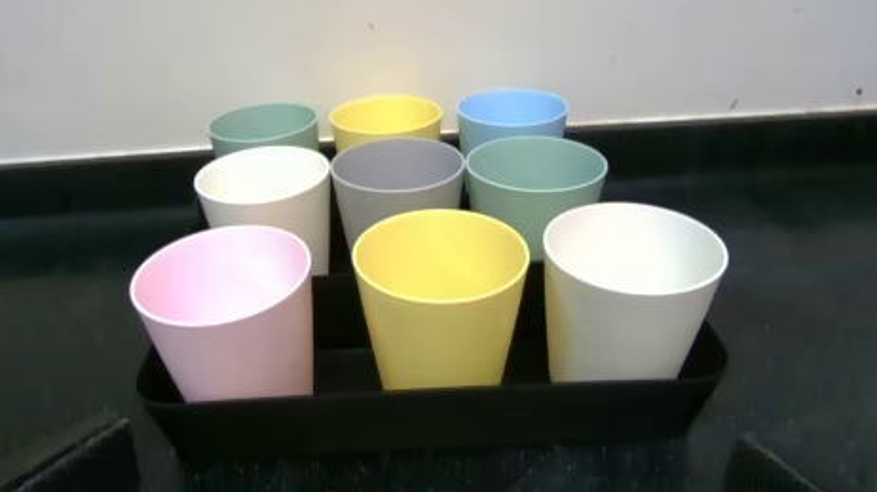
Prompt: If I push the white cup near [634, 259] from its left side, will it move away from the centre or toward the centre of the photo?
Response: away from the centre

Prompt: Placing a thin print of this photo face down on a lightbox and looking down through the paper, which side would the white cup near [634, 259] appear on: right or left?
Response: left

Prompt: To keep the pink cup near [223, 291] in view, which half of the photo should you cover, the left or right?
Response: right

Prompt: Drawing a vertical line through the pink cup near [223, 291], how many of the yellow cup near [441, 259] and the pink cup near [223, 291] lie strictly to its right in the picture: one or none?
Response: one

